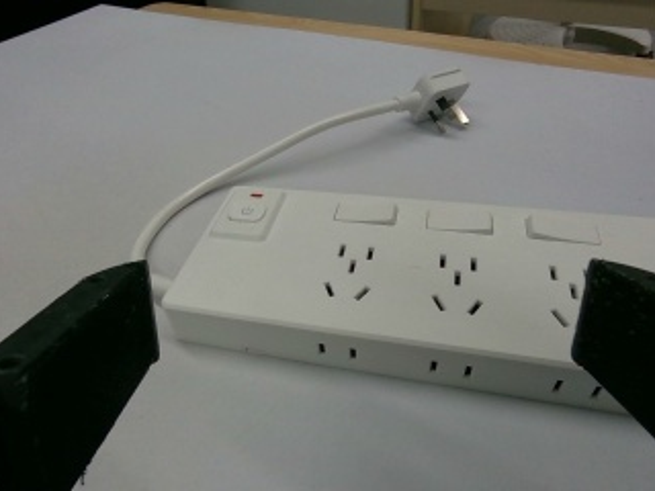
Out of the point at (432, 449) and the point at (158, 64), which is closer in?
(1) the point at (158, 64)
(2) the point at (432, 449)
2
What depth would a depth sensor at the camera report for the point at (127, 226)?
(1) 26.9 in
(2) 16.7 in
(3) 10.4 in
3
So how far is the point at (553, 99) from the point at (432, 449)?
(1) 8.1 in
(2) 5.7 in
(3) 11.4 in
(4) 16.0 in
3
